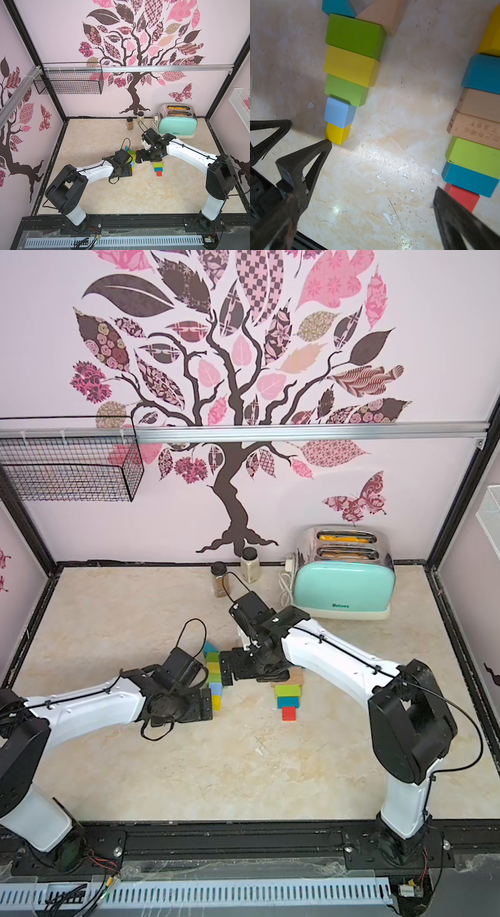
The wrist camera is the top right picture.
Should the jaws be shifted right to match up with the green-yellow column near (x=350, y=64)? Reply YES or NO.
NO

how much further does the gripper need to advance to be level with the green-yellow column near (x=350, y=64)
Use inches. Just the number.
4.2

